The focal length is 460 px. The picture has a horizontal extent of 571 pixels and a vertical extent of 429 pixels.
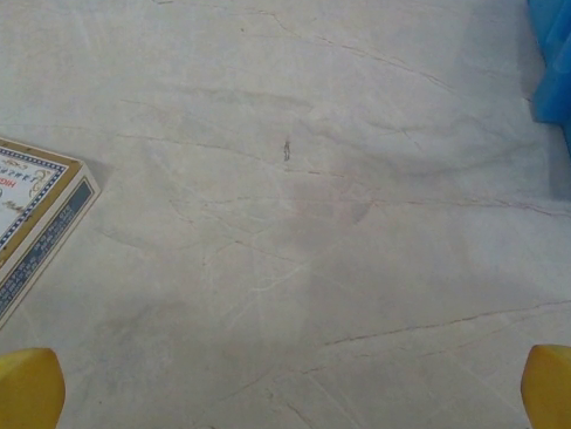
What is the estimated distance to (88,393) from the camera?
0.450ft

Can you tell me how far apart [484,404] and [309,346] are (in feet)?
0.174

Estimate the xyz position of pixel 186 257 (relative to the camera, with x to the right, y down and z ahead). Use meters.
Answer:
(-0.035, 0.015, 0.163)

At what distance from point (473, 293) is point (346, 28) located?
15.6cm

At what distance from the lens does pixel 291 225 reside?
0.558 feet

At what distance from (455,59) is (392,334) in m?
0.149

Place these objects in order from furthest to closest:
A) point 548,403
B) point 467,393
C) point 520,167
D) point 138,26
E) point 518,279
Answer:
point 138,26 > point 520,167 > point 518,279 > point 467,393 > point 548,403

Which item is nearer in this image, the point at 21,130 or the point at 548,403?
the point at 548,403

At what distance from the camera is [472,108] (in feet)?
0.670

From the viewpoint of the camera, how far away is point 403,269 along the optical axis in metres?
0.159

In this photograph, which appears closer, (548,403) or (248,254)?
(548,403)

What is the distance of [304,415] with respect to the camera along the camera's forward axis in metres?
0.133

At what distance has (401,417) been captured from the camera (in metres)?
0.132

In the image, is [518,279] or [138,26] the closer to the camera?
[518,279]

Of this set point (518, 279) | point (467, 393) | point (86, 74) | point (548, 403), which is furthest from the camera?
point (86, 74)

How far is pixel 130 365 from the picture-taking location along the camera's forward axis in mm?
142

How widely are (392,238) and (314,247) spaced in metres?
0.029

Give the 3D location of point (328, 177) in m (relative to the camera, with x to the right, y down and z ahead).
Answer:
(0.017, -0.015, 0.183)

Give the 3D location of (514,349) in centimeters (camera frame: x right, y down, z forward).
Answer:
(7.1, 4.2, 14.2)

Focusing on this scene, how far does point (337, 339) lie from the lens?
145 mm

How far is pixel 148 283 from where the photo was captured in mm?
158

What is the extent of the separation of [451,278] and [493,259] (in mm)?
18

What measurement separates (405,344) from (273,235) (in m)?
0.058
